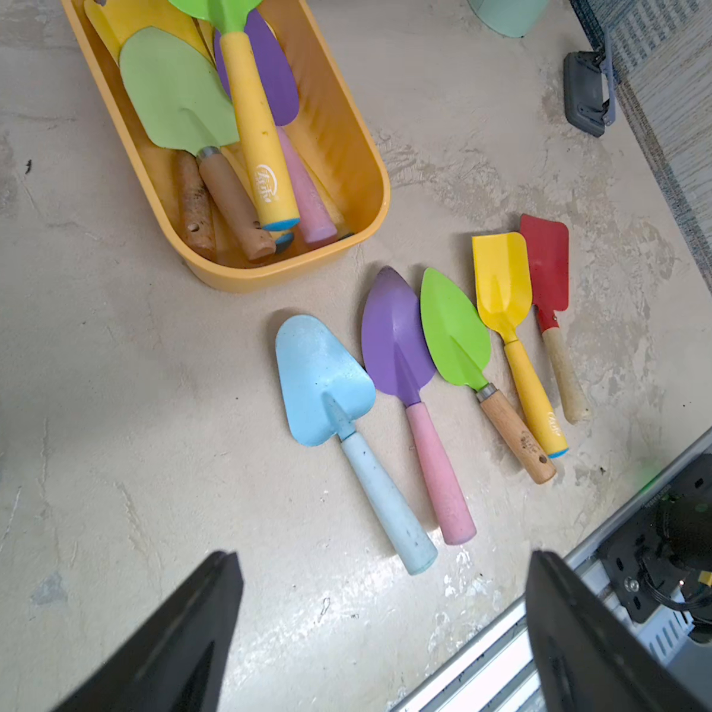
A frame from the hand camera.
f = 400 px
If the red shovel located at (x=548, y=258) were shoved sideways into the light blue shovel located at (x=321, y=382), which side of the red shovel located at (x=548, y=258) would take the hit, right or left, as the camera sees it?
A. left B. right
A
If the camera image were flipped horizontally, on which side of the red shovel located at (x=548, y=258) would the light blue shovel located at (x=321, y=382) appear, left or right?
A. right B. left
A
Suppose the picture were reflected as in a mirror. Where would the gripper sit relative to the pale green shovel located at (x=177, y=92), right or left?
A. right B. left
B
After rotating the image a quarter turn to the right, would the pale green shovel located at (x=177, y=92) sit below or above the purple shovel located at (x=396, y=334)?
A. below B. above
B
